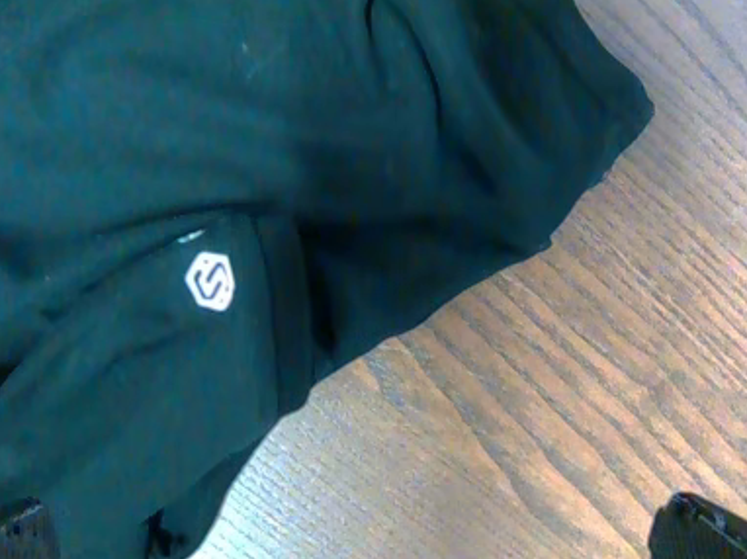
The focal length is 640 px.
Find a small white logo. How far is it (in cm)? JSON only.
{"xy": [210, 276], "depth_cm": 20.9}
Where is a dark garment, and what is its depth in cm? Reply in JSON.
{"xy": [49, 135], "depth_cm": 23.2}
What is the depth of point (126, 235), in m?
0.230
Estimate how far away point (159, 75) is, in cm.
23.8
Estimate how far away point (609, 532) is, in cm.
26.2
